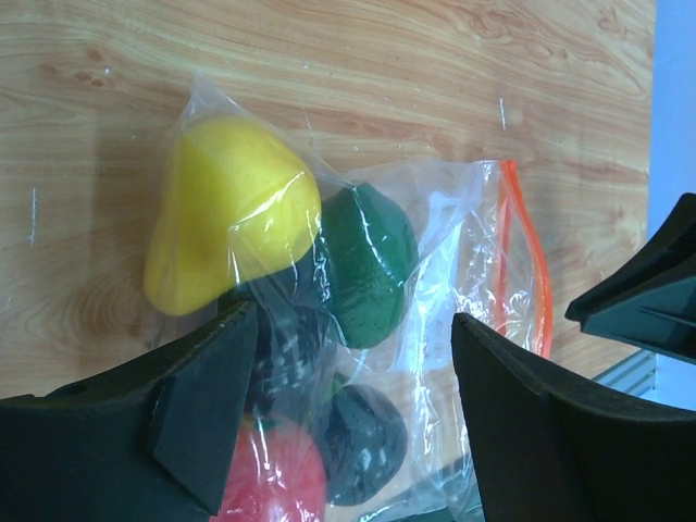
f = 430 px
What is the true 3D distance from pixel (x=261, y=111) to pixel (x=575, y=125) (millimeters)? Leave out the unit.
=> 377
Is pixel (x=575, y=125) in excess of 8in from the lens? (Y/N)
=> Y
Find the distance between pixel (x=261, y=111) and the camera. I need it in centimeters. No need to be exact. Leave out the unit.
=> 23
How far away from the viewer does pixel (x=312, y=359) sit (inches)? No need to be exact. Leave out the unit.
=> 8
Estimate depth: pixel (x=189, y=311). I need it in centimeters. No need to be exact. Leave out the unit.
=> 18
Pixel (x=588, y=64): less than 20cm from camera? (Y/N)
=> N
